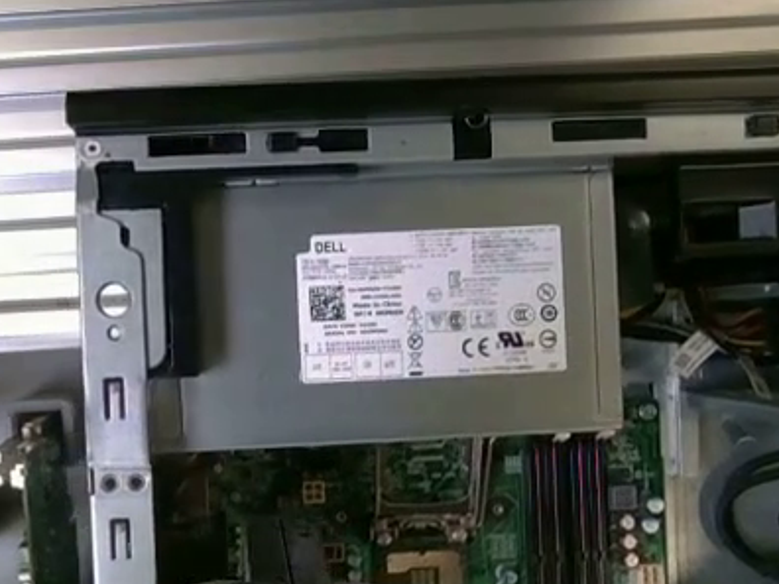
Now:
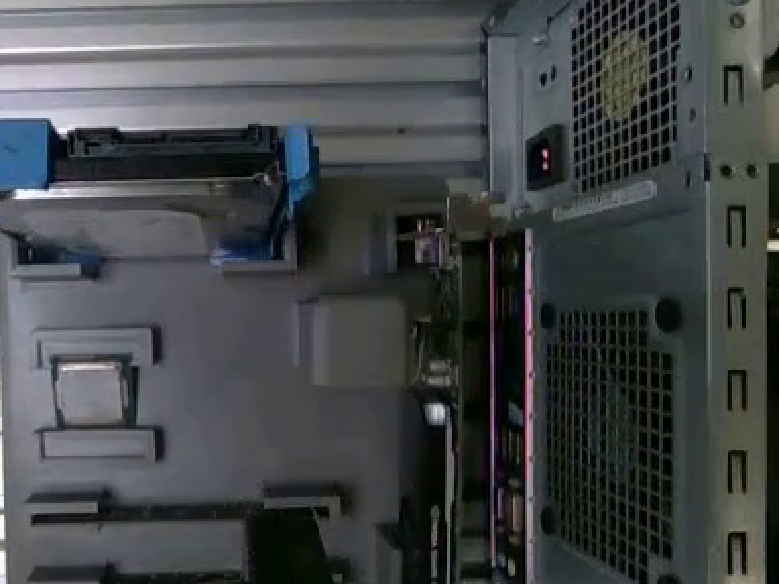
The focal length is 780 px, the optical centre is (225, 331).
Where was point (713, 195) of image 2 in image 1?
[97, 509]
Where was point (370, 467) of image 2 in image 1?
out of view
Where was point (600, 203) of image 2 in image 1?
hidden
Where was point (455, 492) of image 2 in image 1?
out of view
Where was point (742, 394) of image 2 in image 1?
out of view
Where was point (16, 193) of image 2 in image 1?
out of view
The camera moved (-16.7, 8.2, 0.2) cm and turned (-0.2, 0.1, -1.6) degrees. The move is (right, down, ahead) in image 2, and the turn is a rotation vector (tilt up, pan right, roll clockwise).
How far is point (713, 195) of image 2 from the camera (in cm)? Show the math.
Match in image 1: (97, 509)
Lens distortion: small
With the camera's turn undone = (97, 509) rotated by (0.2, -0.1, 1.6) degrees = (91, 503)
Parallax in x = 91 - 713 = -622 px
Pixels from centre = 91 - 225 = -134 px
Depth = (focal length * move right - pixels from centre * move ahead) / parallax = (780 * (-16.7) - (-134) * 0.2) / (-622) = (-13026 - (-26.8)) / (-622) = -12999.2 / (-622) = 20.9 cm
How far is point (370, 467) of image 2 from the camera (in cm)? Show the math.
Match in image 1: out of view, so can't triangulate
Depth by eye ~ 37.0 cm
